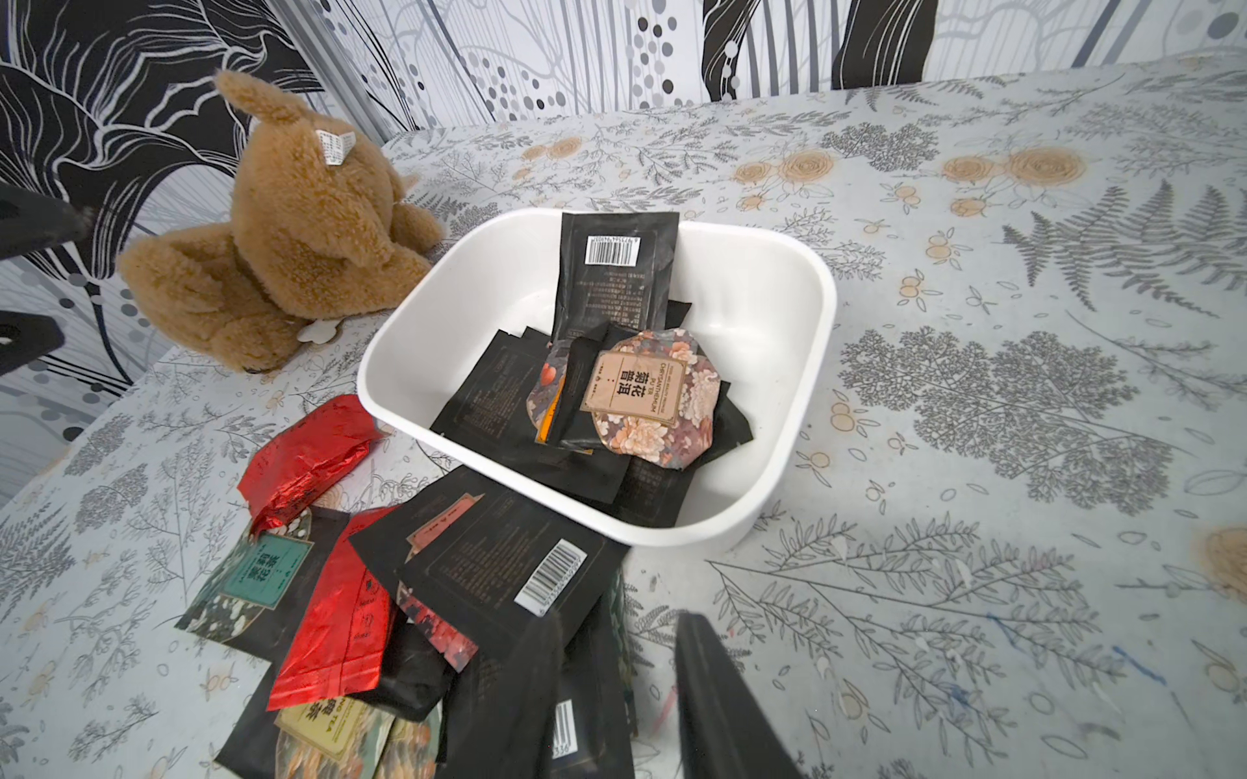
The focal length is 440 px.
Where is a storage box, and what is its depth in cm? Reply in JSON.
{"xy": [755, 285], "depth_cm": 24.4}
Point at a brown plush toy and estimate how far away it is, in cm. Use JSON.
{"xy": [317, 250], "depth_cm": 34.3}
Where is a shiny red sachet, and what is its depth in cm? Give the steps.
Pixel: (314, 452)
Endpoints: (278, 434), (324, 491)
Apparent span = √((324 - 278)² + (491 - 434)²) = 73 px
True span ≈ 5.1 cm
Distance = focal length · true span / apparent span = 440 · 5.1 / 73 = 30.7 cm
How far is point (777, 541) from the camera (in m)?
0.20
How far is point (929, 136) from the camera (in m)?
0.33
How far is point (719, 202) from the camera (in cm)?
35.4
